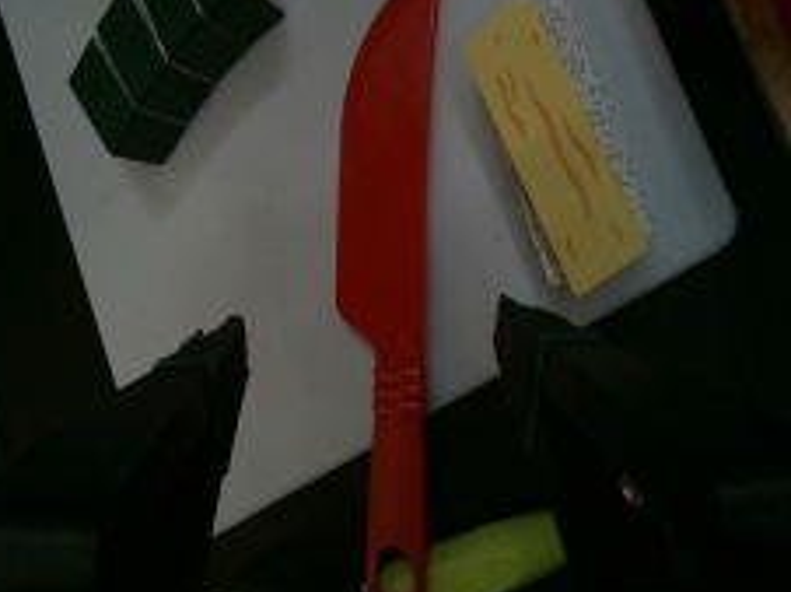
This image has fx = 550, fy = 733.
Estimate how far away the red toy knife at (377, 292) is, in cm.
22.8
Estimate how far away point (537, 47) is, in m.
0.172
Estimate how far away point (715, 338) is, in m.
0.180
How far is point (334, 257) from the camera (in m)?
0.230
